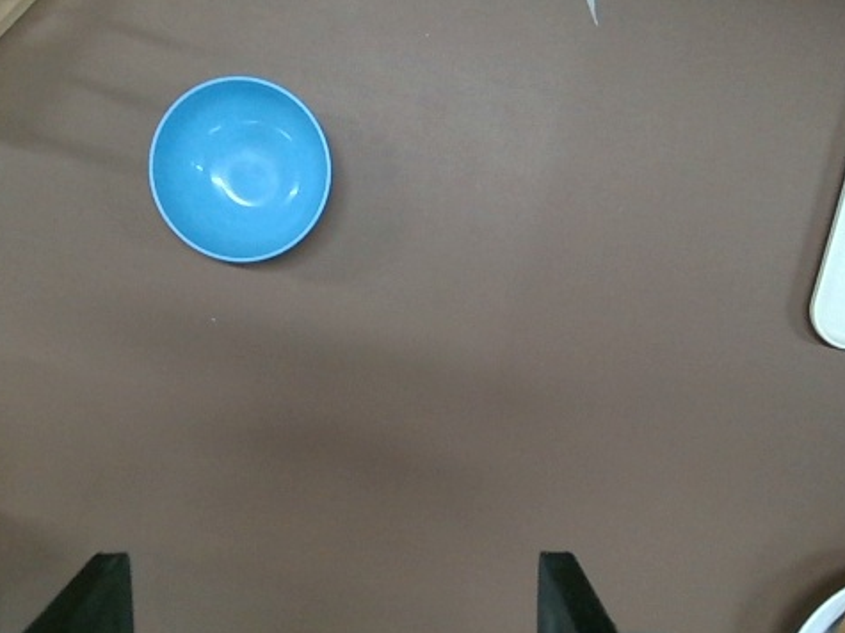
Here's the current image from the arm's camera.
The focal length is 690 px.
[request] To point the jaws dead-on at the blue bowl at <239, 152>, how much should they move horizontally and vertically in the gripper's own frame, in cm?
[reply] 10.1 cm left; 15.0 cm up
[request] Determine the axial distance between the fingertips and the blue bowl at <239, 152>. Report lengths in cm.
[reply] about 38.7 cm
